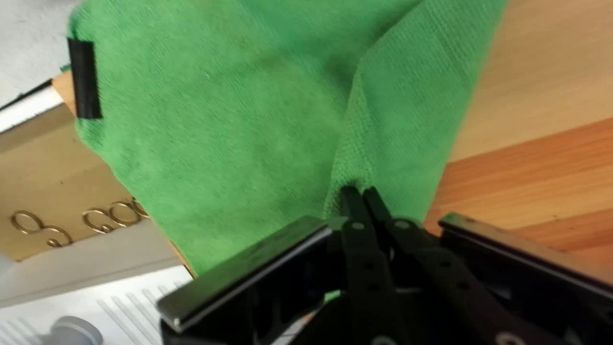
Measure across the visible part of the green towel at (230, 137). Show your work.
Real span ≈ 24.1 cm
Edge pixels: (80, 137), (453, 137)
Apparent span = 453 - 80 = 373 px
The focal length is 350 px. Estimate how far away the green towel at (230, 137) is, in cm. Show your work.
Distance = focal length × real span / apparent span = 350 × 24.1 / 373 = 22.6 cm
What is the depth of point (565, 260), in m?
0.11
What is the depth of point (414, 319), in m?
0.09
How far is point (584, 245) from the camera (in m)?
0.23
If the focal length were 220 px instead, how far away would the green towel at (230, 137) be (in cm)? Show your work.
Distance = focal length × real span / apparent span = 220 × 24.1 / 373 = 14.2 cm
